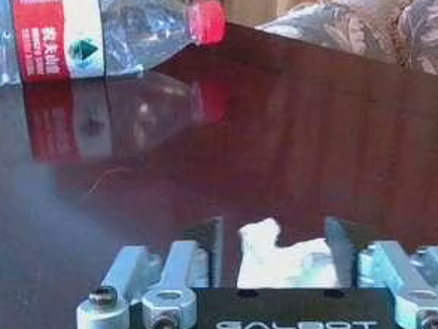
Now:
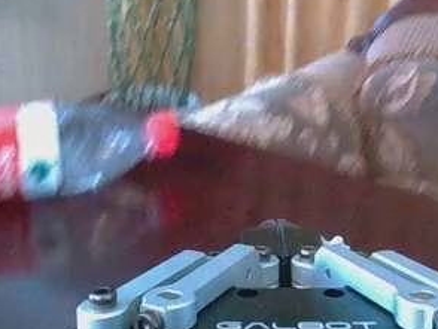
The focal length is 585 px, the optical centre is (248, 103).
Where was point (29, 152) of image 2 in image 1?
[72, 30]
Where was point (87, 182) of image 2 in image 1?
[132, 63]
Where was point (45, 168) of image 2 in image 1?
[88, 48]
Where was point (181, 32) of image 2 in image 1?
out of view
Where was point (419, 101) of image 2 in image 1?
out of view
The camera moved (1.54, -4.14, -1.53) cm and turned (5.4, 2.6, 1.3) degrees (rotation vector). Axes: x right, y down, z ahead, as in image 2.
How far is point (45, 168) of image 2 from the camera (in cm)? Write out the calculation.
Same point in image 1: (88, 48)
Lens distortion: small
Without the rotation = (88, 48) rotated by (-5.4, -2.6, -1.3) degrees = (59, 107)
Parallax in y = 107 − 168 = -61 px
Pixels from centre = 107 − 103 = 4 px
Depth = (focal length × move down − pixels from centre × move ahead) / parallax = (585 × (-4.14) − 4 × (-1.53)) / (-61) = (-2421.9 − (-6.12)) / (-61) = -2415.78 / (-61) = 39.6 cm
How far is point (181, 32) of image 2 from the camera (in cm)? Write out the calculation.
Same point in image 1: out of view, so can't triangulate
Depth by eye ≈ 198.0 cm
